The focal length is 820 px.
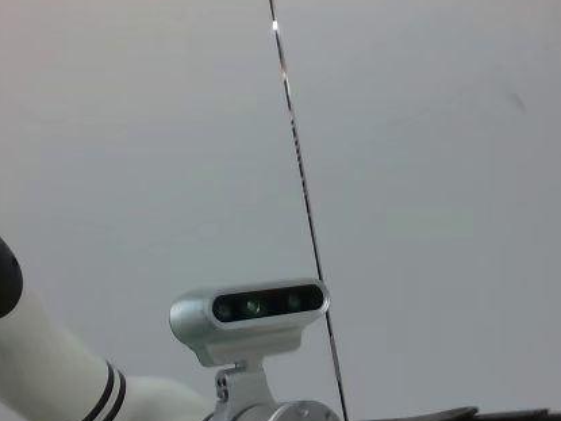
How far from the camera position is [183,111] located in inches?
34.76

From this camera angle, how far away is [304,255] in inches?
34.36

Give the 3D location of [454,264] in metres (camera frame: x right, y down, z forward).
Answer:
(0.188, 0.058, 0.876)

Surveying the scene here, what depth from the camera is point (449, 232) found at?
87.9 centimetres

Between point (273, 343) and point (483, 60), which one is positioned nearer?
point (273, 343)

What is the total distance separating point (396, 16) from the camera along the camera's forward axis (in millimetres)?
897

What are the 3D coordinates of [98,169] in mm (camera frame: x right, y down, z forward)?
(-192, -42, 874)

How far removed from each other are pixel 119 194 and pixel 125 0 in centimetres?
20.6

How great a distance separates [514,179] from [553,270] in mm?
107

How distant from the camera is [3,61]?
0.881 meters

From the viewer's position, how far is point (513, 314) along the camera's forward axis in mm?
874

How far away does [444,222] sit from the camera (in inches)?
34.62

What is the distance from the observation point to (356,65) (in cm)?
89.1

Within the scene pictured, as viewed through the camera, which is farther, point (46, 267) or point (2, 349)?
point (46, 267)

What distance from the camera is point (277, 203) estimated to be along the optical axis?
877 millimetres

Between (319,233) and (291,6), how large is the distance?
247 mm

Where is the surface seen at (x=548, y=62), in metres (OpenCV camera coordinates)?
(0.292, -0.160, 0.896)

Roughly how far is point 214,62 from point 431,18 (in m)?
0.241

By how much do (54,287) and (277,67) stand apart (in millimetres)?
331

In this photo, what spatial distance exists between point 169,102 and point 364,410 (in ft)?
1.276
